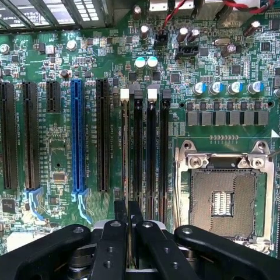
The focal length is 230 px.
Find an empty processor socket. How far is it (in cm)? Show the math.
Pixel: (219, 198)
Edges: (191, 202), (253, 204)
Span in pixels = sqrt((253 - 191)^2 + (204 - 202)^2) = 62 px
Physical span ≈ 4.8 cm
Depth = focal length * physical span / span in pixels = 230 * 4.8 / 62 = 17.8 cm
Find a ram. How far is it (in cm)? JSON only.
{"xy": [125, 152], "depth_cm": 18.6}
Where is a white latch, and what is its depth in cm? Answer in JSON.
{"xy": [125, 93], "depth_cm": 16.9}
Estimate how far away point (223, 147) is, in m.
0.18
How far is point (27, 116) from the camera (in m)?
0.19
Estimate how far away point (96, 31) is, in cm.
18.6
